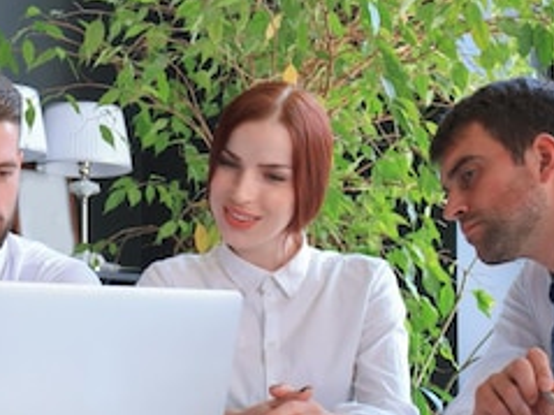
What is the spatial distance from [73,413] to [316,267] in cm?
100

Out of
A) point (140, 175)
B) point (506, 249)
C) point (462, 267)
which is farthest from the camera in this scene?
point (140, 175)

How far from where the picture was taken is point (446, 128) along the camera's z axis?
2767 mm

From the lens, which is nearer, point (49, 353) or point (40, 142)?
point (49, 353)

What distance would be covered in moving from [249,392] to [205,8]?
1.07m

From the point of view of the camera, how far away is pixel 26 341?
6.47 feet

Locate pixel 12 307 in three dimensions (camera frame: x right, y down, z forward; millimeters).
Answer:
(-304, 115, 1948)

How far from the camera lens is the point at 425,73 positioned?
3.88 metres

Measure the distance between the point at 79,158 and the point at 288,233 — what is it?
2.84m

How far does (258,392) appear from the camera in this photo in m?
2.90

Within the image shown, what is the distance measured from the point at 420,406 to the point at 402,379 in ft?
3.31

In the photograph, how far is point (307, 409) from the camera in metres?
2.36

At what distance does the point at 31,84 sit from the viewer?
6.24 m

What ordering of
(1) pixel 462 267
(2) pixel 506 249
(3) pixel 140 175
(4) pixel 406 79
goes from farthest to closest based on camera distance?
(3) pixel 140 175 > (1) pixel 462 267 > (4) pixel 406 79 > (2) pixel 506 249

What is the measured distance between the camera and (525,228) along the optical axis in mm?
2631

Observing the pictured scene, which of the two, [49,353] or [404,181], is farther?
[404,181]

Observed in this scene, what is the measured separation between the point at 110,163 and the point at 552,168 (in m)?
3.36

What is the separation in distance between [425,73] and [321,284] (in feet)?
3.48

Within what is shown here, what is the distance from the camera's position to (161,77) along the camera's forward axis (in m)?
3.87

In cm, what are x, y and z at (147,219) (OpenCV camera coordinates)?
(-49, 4, 647)

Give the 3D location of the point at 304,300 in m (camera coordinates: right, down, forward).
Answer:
(0.05, 0.16, 2.92)

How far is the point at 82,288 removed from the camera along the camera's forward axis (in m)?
1.99

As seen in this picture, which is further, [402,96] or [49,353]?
[402,96]
